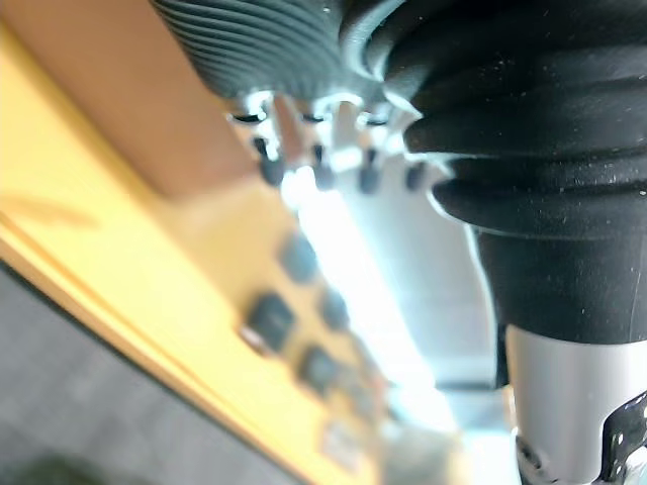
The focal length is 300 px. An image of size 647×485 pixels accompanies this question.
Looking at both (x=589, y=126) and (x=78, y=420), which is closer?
(x=589, y=126)

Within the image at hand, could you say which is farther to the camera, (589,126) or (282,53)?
(282,53)

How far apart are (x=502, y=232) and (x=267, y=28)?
0.07 m

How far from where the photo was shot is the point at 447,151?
0.07 m

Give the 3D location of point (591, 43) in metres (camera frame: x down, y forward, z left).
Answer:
(-0.031, 0.045, -0.038)

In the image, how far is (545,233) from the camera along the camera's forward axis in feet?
0.20

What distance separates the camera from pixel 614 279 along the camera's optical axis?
0.204 ft

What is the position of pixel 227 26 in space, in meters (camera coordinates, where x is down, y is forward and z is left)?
(-0.056, 0.075, 0.026)

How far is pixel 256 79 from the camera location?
0.10 m

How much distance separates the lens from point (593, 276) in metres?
0.06

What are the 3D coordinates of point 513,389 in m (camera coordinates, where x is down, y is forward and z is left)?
(0.044, 0.099, -0.058)

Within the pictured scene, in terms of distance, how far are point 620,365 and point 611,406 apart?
16 millimetres

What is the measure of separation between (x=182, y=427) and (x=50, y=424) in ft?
0.82

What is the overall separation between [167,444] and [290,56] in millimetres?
760

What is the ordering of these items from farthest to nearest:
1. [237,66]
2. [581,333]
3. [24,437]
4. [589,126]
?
1. [24,437]
2. [237,66]
3. [581,333]
4. [589,126]

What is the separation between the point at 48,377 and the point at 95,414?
4.03 inches

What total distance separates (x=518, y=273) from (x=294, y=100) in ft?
0.29

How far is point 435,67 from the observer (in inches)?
2.45

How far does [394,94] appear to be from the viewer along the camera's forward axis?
7.7cm

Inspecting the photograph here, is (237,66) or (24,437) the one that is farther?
(24,437)

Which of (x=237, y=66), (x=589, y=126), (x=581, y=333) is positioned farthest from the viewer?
(x=237, y=66)

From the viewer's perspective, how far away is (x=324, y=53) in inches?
3.29

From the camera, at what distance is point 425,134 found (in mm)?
73
